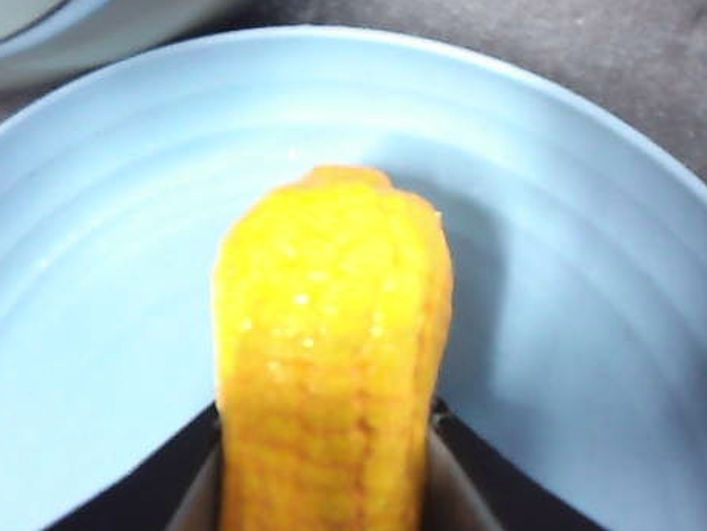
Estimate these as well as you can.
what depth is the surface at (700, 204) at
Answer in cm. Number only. 11.3
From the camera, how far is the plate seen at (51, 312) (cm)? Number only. 15.1
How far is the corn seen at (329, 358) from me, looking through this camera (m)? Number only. 0.098
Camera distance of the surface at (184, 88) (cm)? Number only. 14.0
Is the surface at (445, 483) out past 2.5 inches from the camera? yes
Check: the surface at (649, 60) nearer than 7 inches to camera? yes
